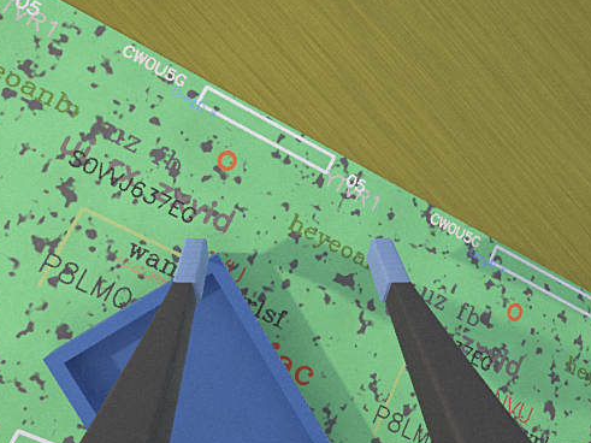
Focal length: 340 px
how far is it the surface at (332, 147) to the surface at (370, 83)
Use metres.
Close to 0.039 meters.
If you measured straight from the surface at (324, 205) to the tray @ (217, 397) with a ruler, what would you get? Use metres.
About 0.101 meters apart.
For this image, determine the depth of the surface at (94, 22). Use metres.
0.141 meters or so.
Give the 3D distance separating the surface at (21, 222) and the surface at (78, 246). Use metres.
Roughly 0.026 meters in a straight line.
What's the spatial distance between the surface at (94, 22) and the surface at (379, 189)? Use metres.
Roughly 0.155 meters.
